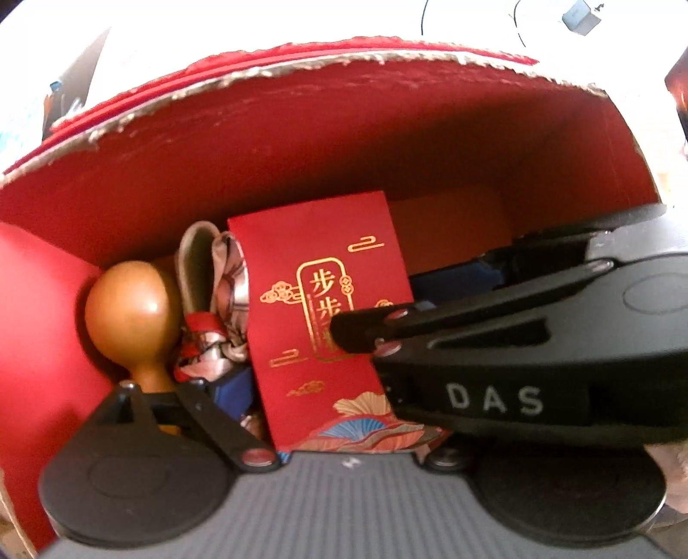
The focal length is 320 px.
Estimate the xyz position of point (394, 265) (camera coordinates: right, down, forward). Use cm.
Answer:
(2.1, -1.1, 16.6)

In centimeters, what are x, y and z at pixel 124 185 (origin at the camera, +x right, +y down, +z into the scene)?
(-9.5, -4.1, 10.2)

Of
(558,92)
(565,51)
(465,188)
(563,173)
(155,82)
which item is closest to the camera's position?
(155,82)

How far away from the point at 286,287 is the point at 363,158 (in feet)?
0.242

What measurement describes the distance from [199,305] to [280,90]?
0.369ft

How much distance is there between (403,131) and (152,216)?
0.421ft

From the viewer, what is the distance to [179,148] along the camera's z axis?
0.318 ft

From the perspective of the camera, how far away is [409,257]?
209 mm

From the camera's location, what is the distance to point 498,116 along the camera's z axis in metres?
0.131

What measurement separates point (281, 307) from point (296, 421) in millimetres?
57

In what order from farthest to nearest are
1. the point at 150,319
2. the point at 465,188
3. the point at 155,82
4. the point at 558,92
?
the point at 465,188
the point at 150,319
the point at 558,92
the point at 155,82

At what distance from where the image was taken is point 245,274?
148 millimetres

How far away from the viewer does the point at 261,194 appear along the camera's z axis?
15.5cm

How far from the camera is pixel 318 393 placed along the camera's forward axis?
0.148 metres

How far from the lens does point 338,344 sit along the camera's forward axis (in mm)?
149

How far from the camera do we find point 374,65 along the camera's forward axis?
8.7cm

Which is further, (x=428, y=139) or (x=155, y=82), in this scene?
(x=428, y=139)

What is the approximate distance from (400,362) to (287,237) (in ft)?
0.326

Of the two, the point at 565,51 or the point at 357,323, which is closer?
the point at 357,323

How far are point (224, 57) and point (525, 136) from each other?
16.3 centimetres

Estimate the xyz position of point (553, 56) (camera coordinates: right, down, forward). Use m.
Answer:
(0.301, -0.345, 0.318)

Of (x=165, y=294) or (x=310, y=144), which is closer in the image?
(x=310, y=144)

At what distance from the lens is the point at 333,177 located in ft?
0.525
